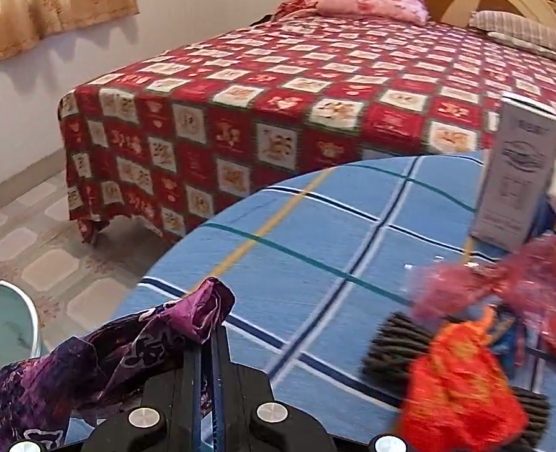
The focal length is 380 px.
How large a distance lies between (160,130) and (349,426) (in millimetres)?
742

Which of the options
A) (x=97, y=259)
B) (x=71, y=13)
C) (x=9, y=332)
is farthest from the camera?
(x=71, y=13)

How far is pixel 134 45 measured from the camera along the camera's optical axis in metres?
1.96

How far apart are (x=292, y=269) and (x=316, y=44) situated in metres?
1.03

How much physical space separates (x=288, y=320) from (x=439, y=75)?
80.3 centimetres

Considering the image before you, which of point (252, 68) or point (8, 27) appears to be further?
point (8, 27)

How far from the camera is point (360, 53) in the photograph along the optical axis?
99.3cm

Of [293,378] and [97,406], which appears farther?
[293,378]

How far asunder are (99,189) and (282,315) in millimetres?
966

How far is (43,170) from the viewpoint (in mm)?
1659

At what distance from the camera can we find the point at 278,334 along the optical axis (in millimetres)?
232

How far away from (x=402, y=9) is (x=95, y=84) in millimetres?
1596

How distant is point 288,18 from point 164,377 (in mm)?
2079

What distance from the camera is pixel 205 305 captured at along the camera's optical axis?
0.355ft

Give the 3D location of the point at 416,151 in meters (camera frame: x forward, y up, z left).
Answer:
(0.539, 0.110, -0.209)

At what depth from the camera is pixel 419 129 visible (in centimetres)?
54.6

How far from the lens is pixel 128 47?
193.1 cm

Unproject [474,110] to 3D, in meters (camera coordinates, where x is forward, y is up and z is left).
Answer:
(0.581, 0.197, -0.348)

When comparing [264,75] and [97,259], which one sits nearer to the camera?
[264,75]

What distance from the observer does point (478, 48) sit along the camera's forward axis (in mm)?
1323

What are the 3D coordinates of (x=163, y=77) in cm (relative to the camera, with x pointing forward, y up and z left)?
(82.4, 35.3, 25.5)

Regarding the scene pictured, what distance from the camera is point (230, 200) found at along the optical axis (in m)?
0.80

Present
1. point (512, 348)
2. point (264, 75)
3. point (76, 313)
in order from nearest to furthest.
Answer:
point (512, 348) < point (264, 75) < point (76, 313)
